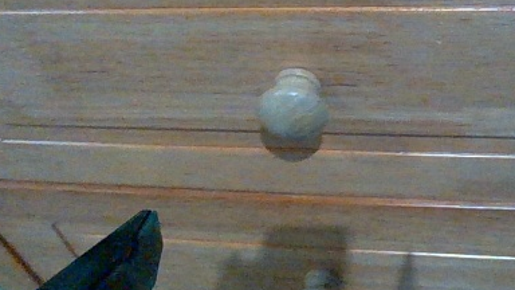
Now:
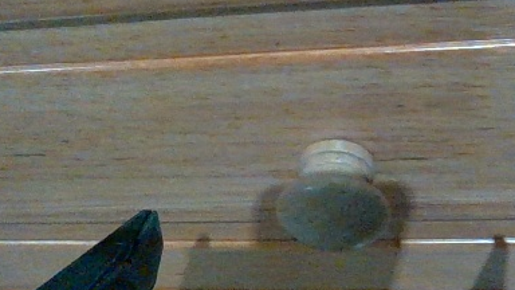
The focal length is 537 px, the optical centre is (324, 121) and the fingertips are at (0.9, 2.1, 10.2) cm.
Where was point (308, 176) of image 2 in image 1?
[276, 88]
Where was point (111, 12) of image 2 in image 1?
out of view
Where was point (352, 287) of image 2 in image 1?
[309, 188]
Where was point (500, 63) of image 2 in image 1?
[396, 21]
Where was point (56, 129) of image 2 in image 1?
[116, 53]
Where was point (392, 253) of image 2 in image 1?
[336, 159]
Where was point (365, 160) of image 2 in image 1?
[315, 83]
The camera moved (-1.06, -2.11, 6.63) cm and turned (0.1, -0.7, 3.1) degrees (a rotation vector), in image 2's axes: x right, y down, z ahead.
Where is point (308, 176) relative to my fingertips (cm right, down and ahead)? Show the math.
In image 1: (276, 88)
Lens distortion: small
With the camera's turn undone = (276, 88) rotated by (-0.1, 0.7, -3.1) degrees = (281, 91)
Shift in y = 91 - 176 = -85 px
Pixels from centre = 91 - 121 = -30 px
Depth = (focal length * move down - pixels from centre * move ahead) / shift = (537 * (-2.11) - (-30) * 6.63) / (-85) = (-1133.07 - (-198.9)) / (-85) = -934.17 / (-85) = 11.0 cm
Right of the camera = (x - centre x) * depth / focal length = (308 - 324) * 11.0 / 537 = -0.3 cm
Down from the camera = (y - centre y) * depth / focal length = (176 - 121) * 11.0 / 537 = 1.1 cm
From the fingertips = (right, down, depth) - fingertips = (-0.3, 1.1, 11.0) - (0.9, 2.1, 10.2) = (-1.2, -1.0, 0.8) cm
If I closed now, would that point be between the fingertips? maybe
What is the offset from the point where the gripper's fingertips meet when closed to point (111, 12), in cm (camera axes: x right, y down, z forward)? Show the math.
In image 1: out of view, so can't triangulate
Depth: about 9.7 cm
Right of the camera = (x - centre x) * depth / focal length = (111 - 324) * 9.7 / 537 = -3.8 cm
Down from the camera = (y - centre y) * depth / focal length = (12 - 121) * 9.7 / 537 = -2.0 cm
From the fingertips = (right, down, depth) - fingertips = (-3.8, -2.0, 9.7) - (0.9, 2.1, 10.2) = (-4.7, -4.1, -0.5) cm
If I closed now, would that point be between the fingertips? no
